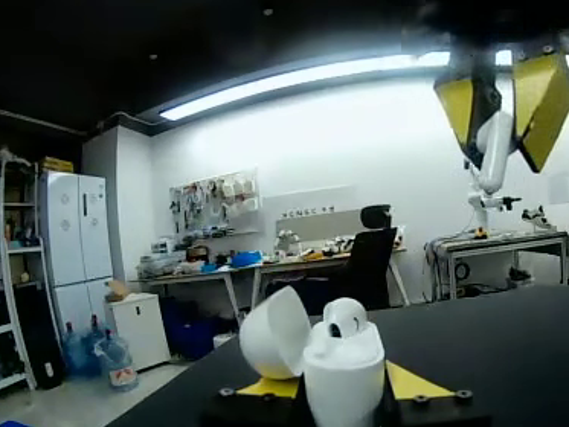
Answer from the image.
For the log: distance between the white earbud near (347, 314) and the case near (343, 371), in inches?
1.0 in
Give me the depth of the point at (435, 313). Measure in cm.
49.9 cm
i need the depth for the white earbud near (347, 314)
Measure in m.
0.101 m
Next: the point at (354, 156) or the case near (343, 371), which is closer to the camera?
the case near (343, 371)
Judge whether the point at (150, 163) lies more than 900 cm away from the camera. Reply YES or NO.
NO
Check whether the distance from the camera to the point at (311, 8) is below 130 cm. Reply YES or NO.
NO
